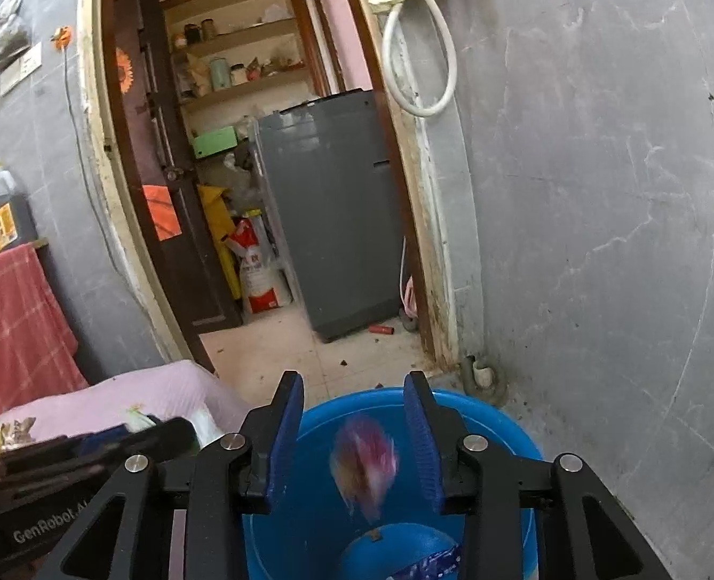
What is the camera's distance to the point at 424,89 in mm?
653

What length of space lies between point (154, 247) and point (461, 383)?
36.33 inches

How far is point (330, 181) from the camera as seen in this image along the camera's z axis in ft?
3.438

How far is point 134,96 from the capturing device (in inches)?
42.22

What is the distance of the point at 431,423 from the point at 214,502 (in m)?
0.062

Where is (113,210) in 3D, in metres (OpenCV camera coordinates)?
(-0.556, -0.186, 0.585)

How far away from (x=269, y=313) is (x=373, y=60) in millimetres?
1262

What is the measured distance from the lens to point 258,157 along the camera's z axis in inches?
40.98

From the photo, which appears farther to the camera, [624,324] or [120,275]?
[120,275]

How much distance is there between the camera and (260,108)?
1.698 metres

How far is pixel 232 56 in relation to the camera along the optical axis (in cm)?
154.2

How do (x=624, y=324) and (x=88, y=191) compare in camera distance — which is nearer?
(x=624, y=324)

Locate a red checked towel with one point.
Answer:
[16,323]

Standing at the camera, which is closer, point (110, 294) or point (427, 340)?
point (110, 294)

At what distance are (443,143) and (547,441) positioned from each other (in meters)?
0.780

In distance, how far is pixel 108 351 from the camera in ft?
2.186

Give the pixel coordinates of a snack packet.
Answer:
[5,433]

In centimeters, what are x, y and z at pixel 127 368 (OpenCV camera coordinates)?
(-60.6, 20.6, 69.7)

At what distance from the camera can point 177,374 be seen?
11.68 inches
